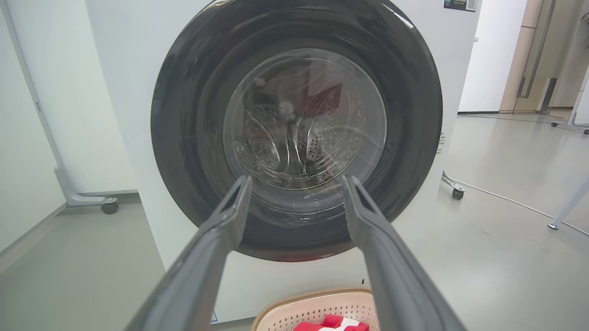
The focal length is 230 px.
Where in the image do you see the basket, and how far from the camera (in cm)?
[317, 305], 49.6 cm

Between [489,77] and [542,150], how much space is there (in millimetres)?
1689

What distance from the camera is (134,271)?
719 mm

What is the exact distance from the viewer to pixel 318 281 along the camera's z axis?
53.7 centimetres

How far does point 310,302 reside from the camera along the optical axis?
1.606 ft

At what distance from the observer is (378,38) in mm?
319

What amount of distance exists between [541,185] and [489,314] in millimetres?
1256

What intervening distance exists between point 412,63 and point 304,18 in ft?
0.60

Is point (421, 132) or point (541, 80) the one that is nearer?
point (421, 132)

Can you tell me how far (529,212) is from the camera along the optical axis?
106.4cm

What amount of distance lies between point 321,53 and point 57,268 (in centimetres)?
104.6

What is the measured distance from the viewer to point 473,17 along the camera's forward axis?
34.8 cm

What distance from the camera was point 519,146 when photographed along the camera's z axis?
6.401ft

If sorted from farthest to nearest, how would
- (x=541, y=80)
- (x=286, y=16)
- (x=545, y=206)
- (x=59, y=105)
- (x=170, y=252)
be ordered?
(x=541, y=80) → (x=545, y=206) → (x=59, y=105) → (x=170, y=252) → (x=286, y=16)

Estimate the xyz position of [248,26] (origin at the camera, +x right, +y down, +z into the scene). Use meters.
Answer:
(-0.060, -0.193, 0.283)

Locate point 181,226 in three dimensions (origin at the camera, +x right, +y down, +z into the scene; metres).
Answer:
(-0.212, 0.094, 0.419)

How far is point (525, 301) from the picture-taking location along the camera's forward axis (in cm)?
63.7

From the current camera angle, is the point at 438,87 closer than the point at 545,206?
Yes
